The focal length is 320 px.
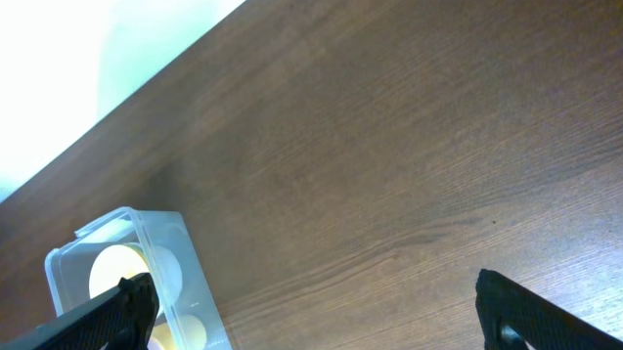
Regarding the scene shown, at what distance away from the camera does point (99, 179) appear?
55.7cm

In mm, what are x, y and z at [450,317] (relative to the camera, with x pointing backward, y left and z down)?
(-355, -156, 159)

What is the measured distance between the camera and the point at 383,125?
0.392 meters

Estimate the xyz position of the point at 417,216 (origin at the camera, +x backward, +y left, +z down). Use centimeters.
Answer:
(-37.2, -12.4, 4.9)

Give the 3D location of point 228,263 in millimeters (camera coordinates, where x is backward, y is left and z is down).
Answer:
(-457, 120, 128)

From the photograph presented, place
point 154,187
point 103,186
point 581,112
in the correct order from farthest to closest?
point 103,186, point 154,187, point 581,112

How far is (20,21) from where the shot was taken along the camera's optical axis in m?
0.362

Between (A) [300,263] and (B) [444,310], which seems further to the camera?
(A) [300,263]

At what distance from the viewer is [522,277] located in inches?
13.13

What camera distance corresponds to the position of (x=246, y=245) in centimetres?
44.7

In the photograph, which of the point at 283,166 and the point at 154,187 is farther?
the point at 154,187

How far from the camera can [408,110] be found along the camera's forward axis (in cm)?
38.2

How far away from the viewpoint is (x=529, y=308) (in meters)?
0.070

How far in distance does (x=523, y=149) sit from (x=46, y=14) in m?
0.564

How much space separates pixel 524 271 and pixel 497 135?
0.147m

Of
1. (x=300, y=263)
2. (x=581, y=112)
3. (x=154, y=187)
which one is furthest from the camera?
(x=154, y=187)

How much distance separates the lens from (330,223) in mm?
408

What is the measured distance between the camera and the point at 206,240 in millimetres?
472

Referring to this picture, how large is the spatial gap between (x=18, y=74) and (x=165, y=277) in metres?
0.337

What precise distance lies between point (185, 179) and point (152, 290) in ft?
1.389

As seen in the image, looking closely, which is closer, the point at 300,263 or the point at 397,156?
the point at 397,156

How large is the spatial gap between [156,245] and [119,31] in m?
0.295

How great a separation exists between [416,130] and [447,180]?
2.69 inches
